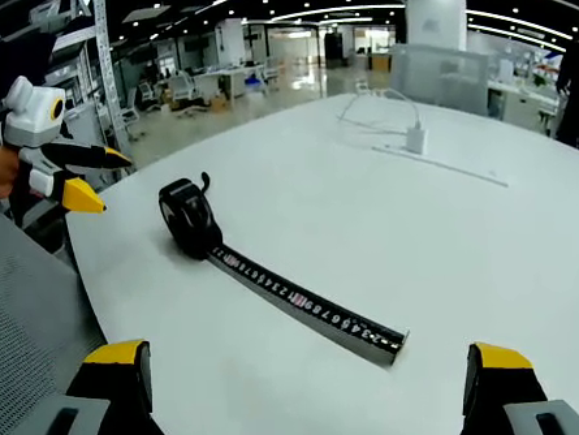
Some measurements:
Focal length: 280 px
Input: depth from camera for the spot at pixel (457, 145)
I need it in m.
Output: About 0.547 meters.
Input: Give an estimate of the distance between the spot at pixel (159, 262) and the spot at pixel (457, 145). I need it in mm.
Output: About 645 millimeters.
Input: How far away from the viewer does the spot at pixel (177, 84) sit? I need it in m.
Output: About 4.319 meters.
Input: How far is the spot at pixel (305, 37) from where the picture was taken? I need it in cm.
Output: About 475.1 centimeters.
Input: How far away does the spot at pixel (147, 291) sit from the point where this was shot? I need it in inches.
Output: About 11.4 inches.
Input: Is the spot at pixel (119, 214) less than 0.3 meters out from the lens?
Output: No.
